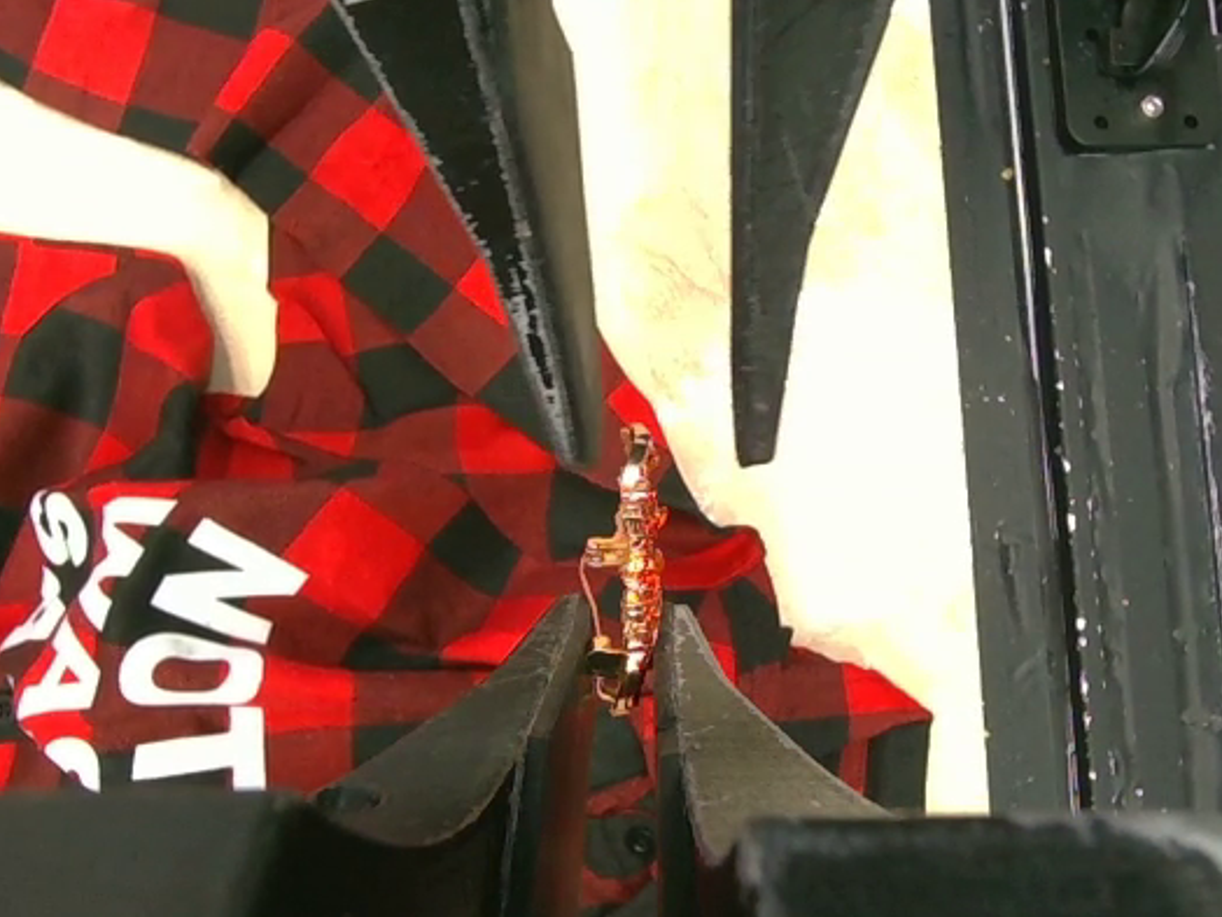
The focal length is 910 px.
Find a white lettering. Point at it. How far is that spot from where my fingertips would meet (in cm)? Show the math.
Where the fingertips would meet: pixel (622, 622), depth: about 14.8 cm
White lettering: pixel (199, 598), depth: about 28.3 cm
Ahead = object depth - fingertip depth = 28.3 - 14.8 = 13.5 cm
Right of the fingertips: about -14.0 cm
Down from the fingertips: about 1.5 cm
Straight-line distance = sqrt(ahead^2 + right^2 + down^2) = sqrt(13.5^2 + (-14.0)^2 + 1.5^2) = 19.5 cm
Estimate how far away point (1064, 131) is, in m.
0.39
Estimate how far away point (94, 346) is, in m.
0.34
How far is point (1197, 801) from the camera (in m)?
0.36
